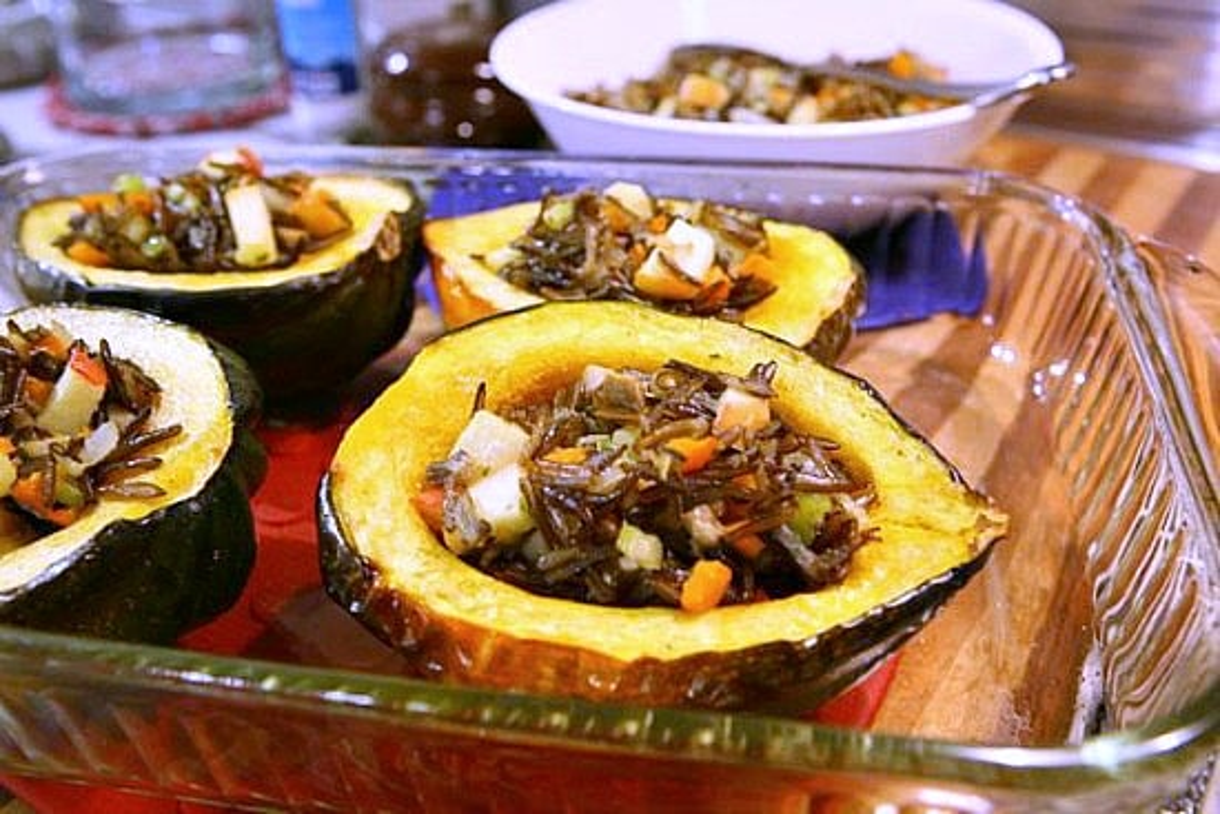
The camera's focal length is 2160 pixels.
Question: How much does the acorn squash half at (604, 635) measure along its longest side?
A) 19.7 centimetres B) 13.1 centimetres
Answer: B

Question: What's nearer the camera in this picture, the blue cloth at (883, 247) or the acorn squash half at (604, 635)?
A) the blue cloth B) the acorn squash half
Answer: B

